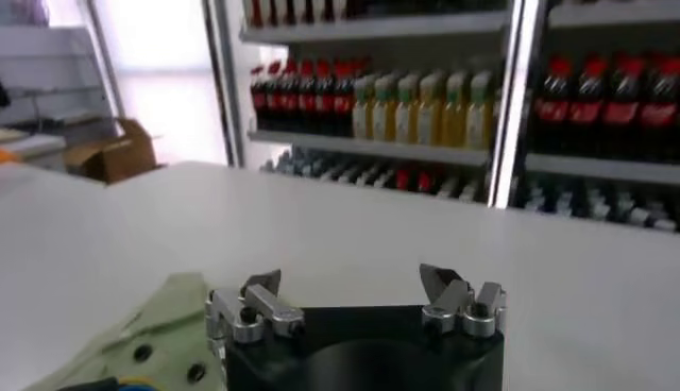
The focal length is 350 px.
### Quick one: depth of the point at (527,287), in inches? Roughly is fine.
12in

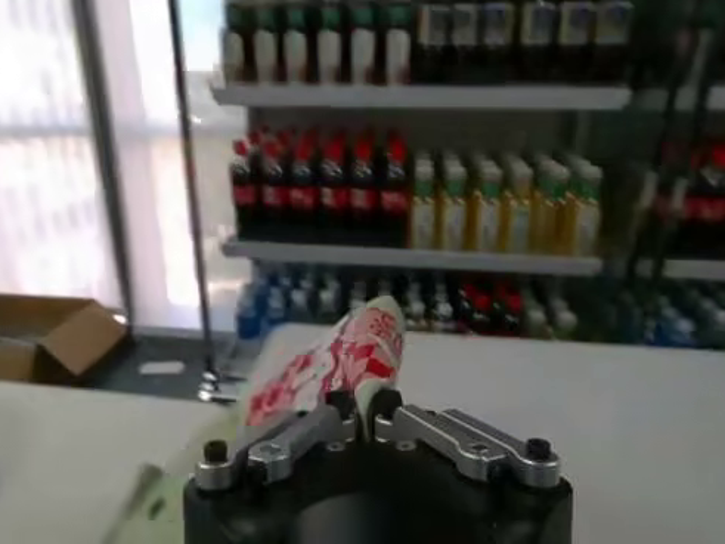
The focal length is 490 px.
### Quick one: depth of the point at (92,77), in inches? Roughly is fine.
66in

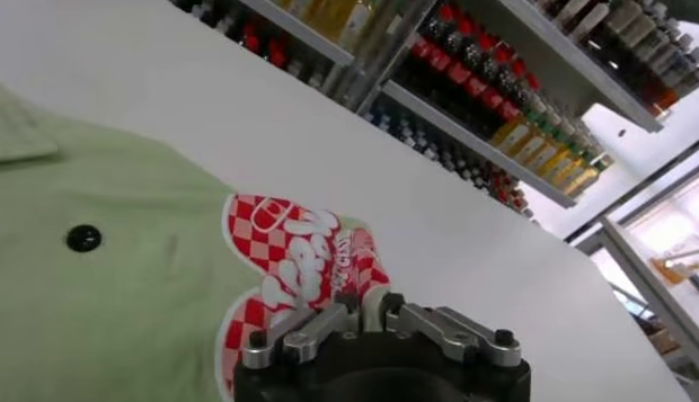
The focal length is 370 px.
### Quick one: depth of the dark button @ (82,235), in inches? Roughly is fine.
8in

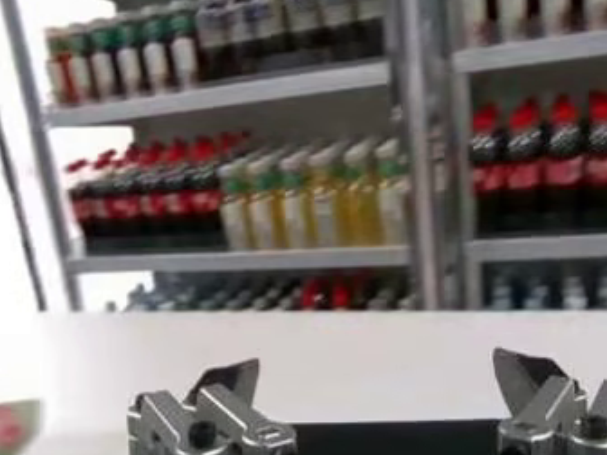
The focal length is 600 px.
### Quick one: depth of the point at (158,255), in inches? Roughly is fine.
56in

